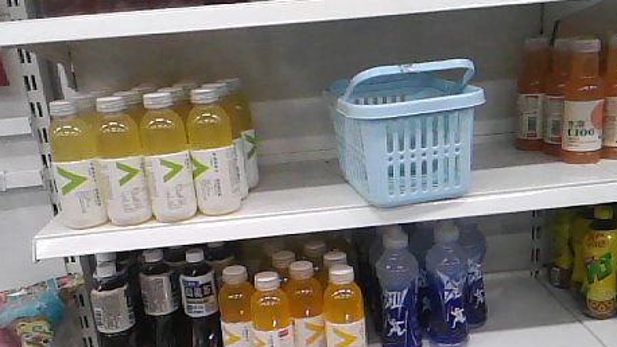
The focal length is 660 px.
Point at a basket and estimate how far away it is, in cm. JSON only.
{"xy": [403, 120], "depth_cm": 91.0}
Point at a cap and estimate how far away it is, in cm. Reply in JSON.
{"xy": [268, 281], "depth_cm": 104.1}
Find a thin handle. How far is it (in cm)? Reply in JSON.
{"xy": [457, 63], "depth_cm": 90.5}
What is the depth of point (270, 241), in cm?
122.4
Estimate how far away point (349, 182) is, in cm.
108.9
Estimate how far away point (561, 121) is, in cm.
113.3
